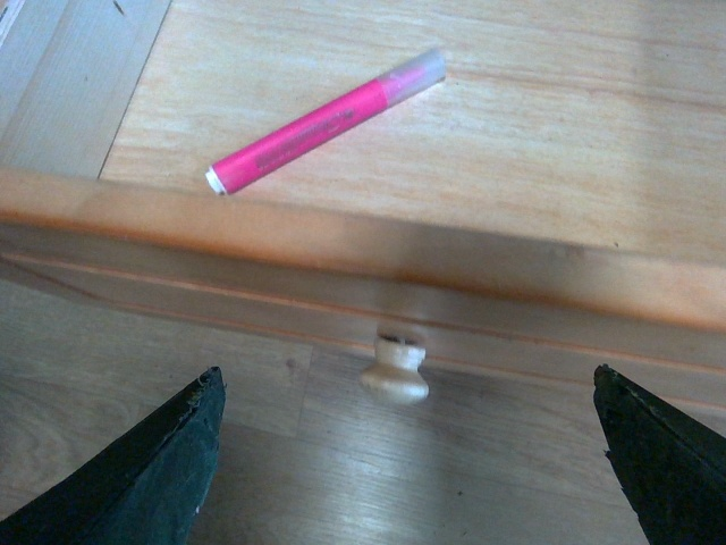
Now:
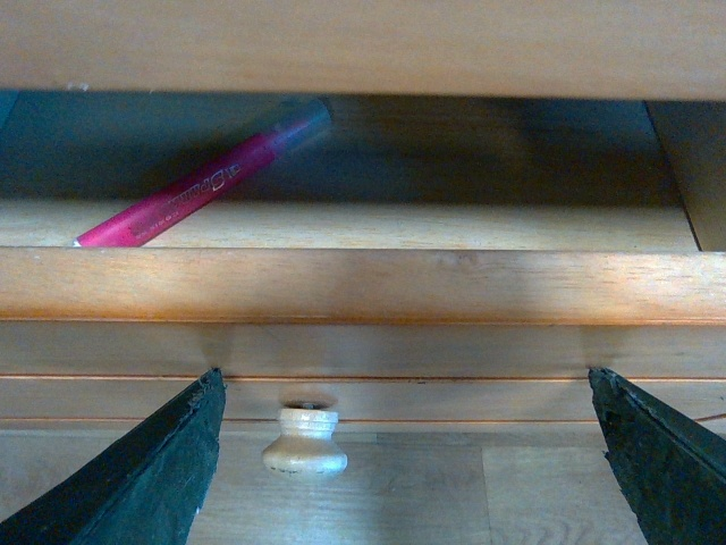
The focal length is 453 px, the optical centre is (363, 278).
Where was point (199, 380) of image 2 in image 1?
on the gripper
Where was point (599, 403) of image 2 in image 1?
on the gripper
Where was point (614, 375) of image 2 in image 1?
on the gripper
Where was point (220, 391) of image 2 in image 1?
on the gripper
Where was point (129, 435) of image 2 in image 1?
on the gripper
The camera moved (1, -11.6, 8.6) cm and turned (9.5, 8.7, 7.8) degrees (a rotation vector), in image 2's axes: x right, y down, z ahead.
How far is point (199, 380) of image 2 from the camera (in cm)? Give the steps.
Same point in image 1: it moves with the camera, so can't triangulate
Estimated depth ≈ 8.5 cm
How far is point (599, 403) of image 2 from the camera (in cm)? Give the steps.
Same point in image 1: it moves with the camera, so can't triangulate
Estimated depth ≈ 9.3 cm
